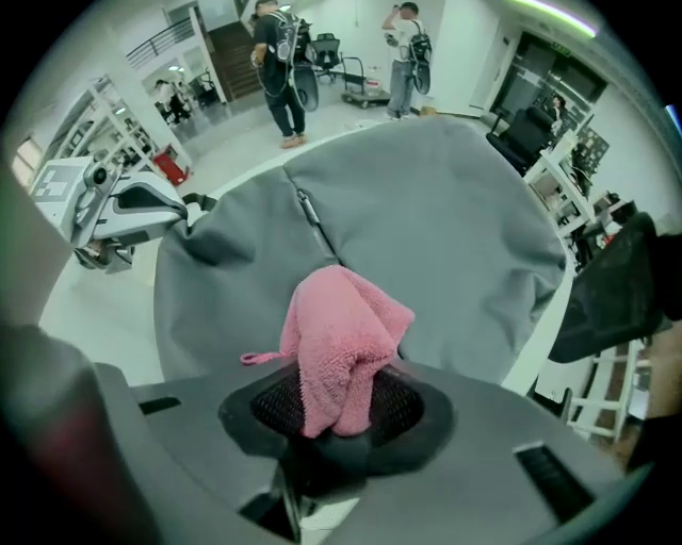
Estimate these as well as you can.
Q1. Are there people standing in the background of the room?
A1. Yes, there are.

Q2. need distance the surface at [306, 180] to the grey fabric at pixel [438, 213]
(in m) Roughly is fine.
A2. 0.14 metres

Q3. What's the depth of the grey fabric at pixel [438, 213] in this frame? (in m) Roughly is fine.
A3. 0.14 metres

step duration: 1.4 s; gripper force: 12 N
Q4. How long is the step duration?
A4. The step duration is 1.4 s.

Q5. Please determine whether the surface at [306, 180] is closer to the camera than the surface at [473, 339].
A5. No

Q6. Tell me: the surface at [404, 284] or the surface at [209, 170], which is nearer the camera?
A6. The surface at [404, 284]

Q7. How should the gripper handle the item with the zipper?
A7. Hold the fabric steady and avoid snagging or pulling hard on the zipper.

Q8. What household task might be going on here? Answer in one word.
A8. Wiping

